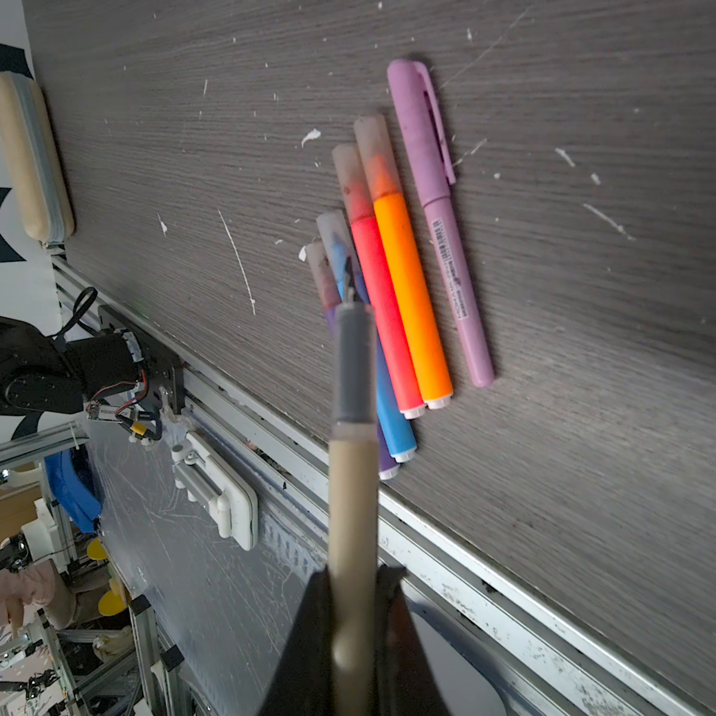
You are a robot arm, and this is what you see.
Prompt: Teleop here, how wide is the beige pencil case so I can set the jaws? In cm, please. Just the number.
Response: 5.8

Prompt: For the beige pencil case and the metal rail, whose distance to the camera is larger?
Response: beige pencil case

